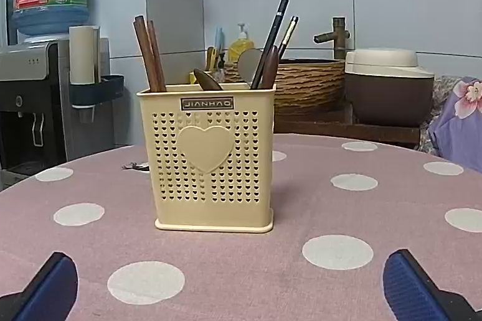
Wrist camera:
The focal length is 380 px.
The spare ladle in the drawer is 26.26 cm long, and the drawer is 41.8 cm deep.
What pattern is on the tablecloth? White polka dots
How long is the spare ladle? The spare ladle is 26.26 cm long.
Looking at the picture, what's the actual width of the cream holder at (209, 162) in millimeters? 132
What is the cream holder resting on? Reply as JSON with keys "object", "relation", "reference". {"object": "cream holder", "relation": "on", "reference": "table"}
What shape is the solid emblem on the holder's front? A heart
